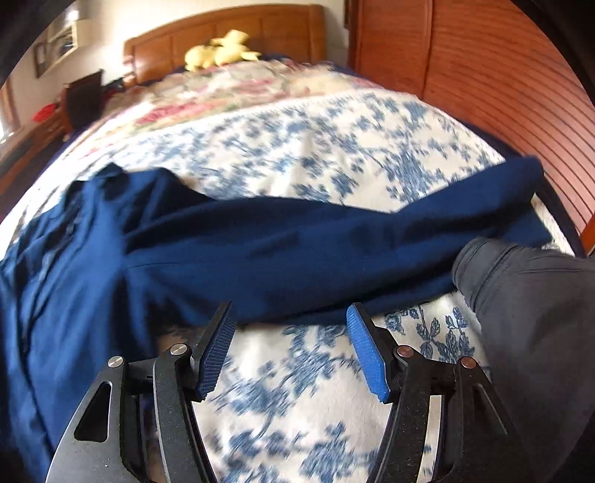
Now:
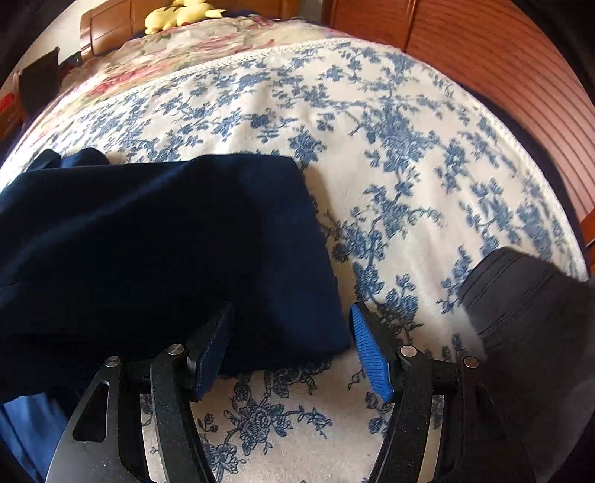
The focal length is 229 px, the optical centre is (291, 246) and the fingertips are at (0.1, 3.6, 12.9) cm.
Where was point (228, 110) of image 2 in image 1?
[281, 152]
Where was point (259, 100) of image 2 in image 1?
[305, 146]
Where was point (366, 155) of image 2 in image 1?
[387, 189]
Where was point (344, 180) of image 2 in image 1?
[371, 207]
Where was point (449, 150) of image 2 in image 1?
[451, 183]
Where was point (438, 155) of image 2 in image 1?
[442, 187]
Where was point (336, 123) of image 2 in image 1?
[365, 166]
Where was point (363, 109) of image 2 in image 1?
[385, 154]
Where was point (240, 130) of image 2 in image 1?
[294, 169]
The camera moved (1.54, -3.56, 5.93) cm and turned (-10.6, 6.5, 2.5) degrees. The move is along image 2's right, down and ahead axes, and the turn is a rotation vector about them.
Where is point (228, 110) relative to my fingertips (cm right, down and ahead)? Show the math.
Same point in image 1: (281, 152)
Lens distortion: too large to triangulate
Estimated depth: about 21.0 cm
Right of the camera: about -6.8 cm
Down from the camera: about -14.7 cm
From the fingertips = (right, down, depth) - fingertips = (-6.8, -14.7, 21.0) - (0.1, 3.6, 12.9) = (-6.9, -18.3, 8.1) cm
Between the fingers? no
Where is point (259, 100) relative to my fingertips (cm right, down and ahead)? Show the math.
Same point in image 1: (305, 146)
Lens distortion: too large to triangulate
Estimated depth: about 21.6 cm
Right of the camera: about -3.6 cm
Down from the camera: about -16.3 cm
From the fingertips = (right, down, depth) - fingertips = (-3.6, -16.3, 21.6) - (0.1, 3.6, 12.9) = (-3.7, -19.9, 8.7) cm
Between the fingers? no
